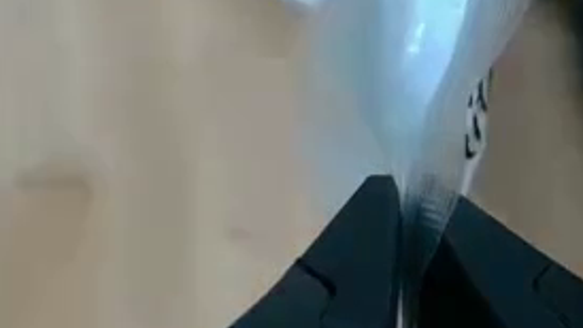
Is the surface at 277,96 nearer than 40 cm to the camera or not? Reply YES or NO.
YES
Given the surface at 573,182 and the surface at 94,67, return the one closer to the camera.
the surface at 573,182
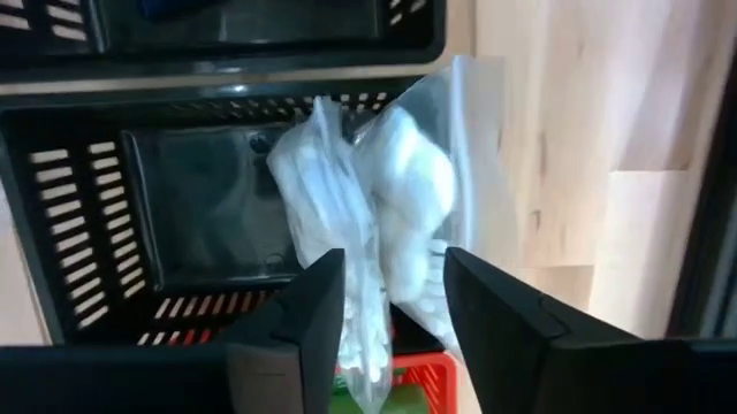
Is the surface at 416,223 nearer than 28 cm to the camera or not? Reply YES or NO.
YES
Given the surface at 371,327 and the surface at 104,184, return the one closer to the camera.
the surface at 371,327
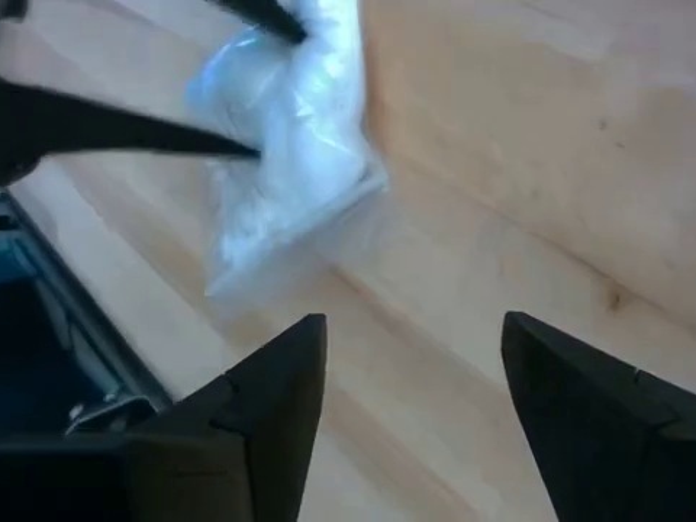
Is the surface at 324,287 nearer than 44 cm to the camera or not? Reply YES or NO.
YES
Given the surface at 402,380 and the surface at 121,70, return the one closer to the camera.
the surface at 402,380
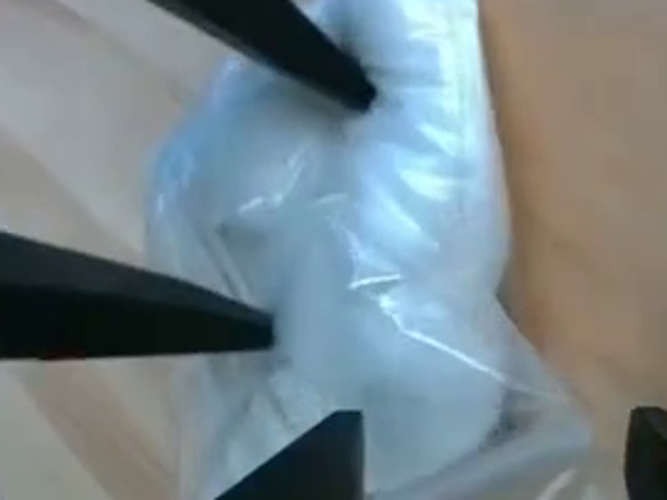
Is the surface at 84,437 nearer than 40 cm to the camera or not? Reply YES or NO.
YES
Given the surface at 454,339 and the surface at 160,212, return the one closer to the camera.
the surface at 454,339
